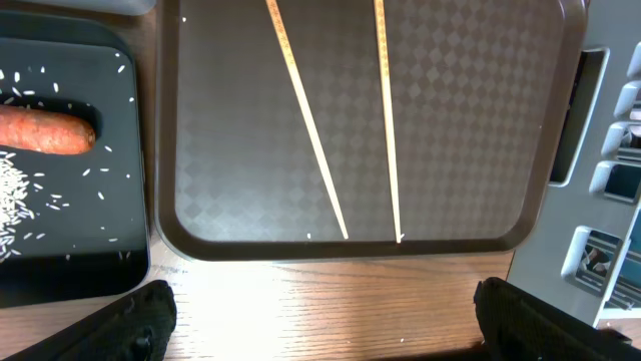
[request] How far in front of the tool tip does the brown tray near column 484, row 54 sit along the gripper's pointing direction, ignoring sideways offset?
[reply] ~28.2 cm
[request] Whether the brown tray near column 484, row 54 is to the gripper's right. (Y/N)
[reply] Y
